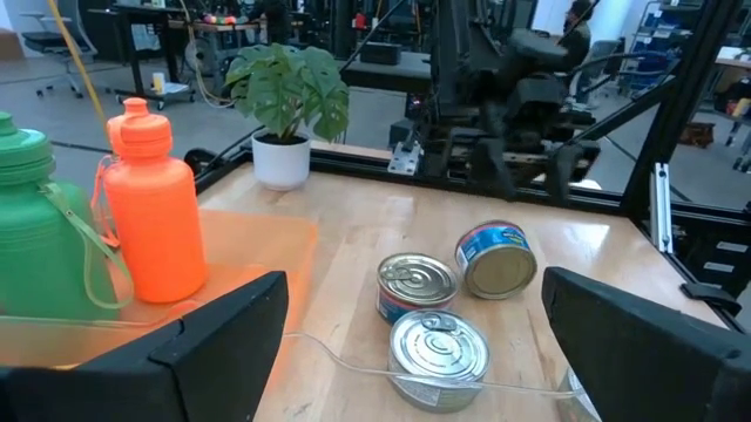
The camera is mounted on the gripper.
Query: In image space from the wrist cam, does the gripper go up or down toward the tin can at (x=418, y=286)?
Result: down
